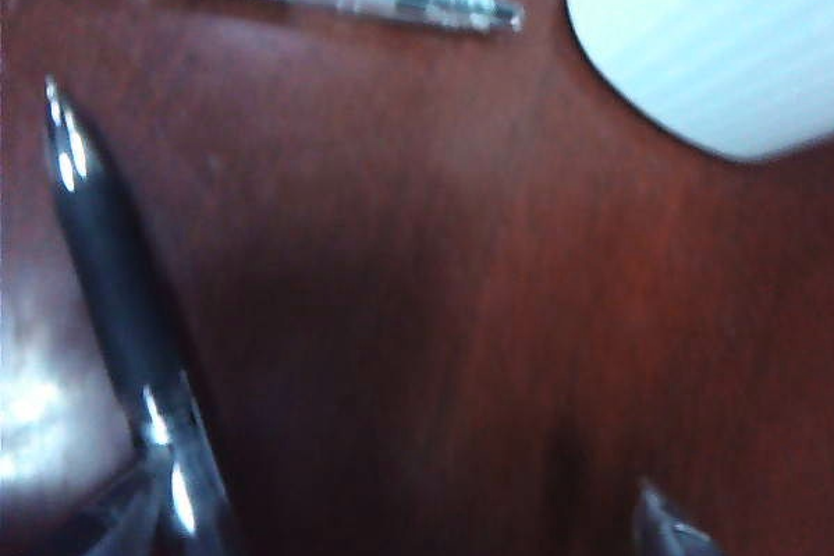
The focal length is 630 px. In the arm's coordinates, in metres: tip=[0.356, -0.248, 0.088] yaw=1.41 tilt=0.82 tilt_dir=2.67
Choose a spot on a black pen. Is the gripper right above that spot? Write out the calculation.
Black pen: pixel (134, 322)
Going straight down, the gripper lands at: (350, 479)
Offset right in the image ≈ -0.043 m
Offset up in the image ≈ 0.027 m
Image right, in the arm's axes = (cos(yaw), sin(yaw)) = (cos(1.41), sin(1.41)) = (0.160, 0.987)
Image up, in the arm's axes = (-sin(yaw), cos(yaw)) = (-0.987, 0.160)
Move = offset right * image right + offset up * image up = -0.043 * (0.160, 0.987) + 0.027 * (-0.987, 0.160) = (-0.034, -0.038) m
Target = tip + move = (0.356, -0.248) + (-0.034, -0.038) = (0.322, -0.286) m
Length of the move = sqrt((-0.034)^2 + (-0.038)^2) = 0.051 m
Lined up (within 0.02 m)? 0.051 >= 0.02, so no
